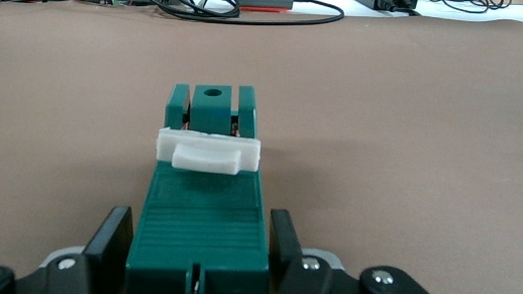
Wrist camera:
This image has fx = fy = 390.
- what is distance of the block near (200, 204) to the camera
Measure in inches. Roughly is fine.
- 5 inches
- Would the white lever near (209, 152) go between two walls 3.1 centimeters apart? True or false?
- True
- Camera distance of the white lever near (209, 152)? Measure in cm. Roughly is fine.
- 14 centimeters
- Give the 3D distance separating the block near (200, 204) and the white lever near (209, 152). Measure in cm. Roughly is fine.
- 2 centimeters
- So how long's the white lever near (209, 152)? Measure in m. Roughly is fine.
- 0.04 meters
